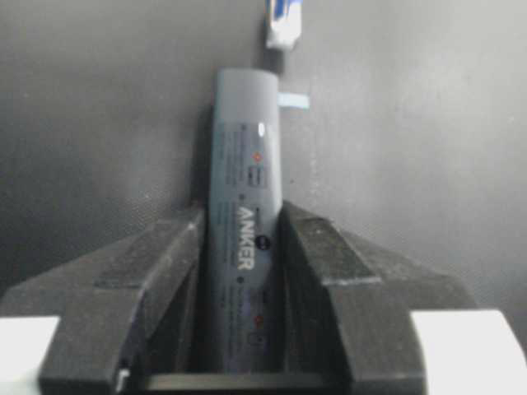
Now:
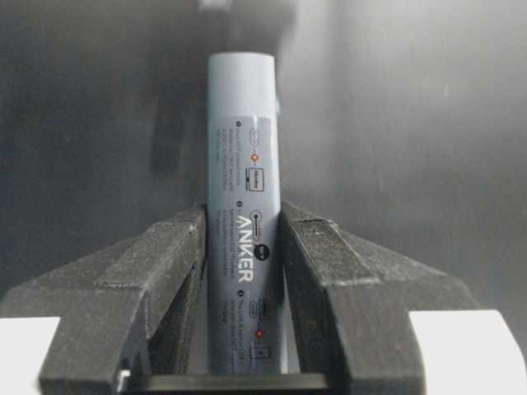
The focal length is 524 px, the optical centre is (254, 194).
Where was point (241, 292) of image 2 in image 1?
moved
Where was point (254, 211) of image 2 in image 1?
moved
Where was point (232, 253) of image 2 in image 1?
moved
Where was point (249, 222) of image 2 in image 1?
moved
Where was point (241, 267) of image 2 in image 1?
moved
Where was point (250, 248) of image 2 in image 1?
moved
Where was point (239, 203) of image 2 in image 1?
moved
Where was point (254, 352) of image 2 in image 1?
moved
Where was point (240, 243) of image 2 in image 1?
moved
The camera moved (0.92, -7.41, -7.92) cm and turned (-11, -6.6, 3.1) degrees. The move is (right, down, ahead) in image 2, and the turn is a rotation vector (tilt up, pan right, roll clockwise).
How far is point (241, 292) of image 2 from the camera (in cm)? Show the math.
In image 1: it moved, so can't triangulate
Depth ≈ 14.3 cm
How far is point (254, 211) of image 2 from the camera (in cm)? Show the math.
In image 1: it moved, so can't triangulate
Depth ≈ 14.7 cm
